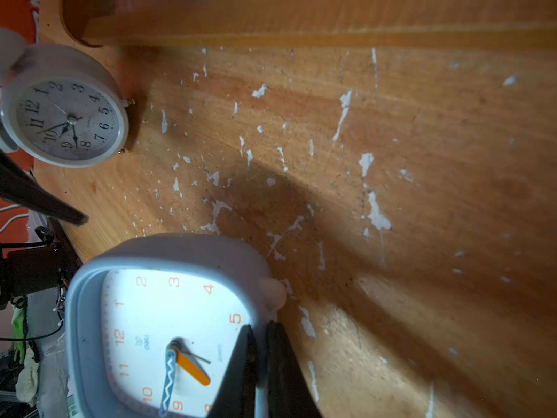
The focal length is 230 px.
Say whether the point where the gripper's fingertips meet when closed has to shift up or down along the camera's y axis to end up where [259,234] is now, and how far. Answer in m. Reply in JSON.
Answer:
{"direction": "up", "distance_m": 0.034}

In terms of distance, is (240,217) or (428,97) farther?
(240,217)

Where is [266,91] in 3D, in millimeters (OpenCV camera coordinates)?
(-8, -65, 136)

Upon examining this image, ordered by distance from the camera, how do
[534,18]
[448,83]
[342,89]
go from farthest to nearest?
[342,89], [448,83], [534,18]

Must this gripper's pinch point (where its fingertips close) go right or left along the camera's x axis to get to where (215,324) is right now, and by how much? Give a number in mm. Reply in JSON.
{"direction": "left", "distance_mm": 24}

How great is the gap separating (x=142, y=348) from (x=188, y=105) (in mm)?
153

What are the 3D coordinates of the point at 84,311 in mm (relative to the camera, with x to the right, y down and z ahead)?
(-94, 46, 107)

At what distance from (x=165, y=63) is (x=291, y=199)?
0.16 meters

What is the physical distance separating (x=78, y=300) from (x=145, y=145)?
0.490ft

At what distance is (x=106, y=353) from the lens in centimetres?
11.7

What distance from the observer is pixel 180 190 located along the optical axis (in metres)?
0.19

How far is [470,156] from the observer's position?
90 mm

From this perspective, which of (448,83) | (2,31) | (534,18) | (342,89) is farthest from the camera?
(2,31)

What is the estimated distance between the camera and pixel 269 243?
0.14 m

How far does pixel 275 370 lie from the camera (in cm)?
7.2

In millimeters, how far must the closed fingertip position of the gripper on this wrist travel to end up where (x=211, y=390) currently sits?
46

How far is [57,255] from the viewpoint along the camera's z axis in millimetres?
340

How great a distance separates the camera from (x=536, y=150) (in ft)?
0.27

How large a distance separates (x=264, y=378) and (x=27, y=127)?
9.35 inches

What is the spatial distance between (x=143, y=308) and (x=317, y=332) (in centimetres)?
9.0

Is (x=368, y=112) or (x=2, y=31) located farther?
(x=2, y=31)

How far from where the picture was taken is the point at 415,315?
0.336ft

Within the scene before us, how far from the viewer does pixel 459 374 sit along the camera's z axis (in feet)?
0.31

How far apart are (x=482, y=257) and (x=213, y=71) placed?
173 millimetres

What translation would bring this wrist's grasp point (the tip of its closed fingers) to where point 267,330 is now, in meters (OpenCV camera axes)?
(0.002, -0.007, -0.010)

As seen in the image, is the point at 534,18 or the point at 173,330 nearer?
the point at 534,18

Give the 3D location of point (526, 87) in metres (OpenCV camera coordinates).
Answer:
(0.081, -0.037, 0.082)
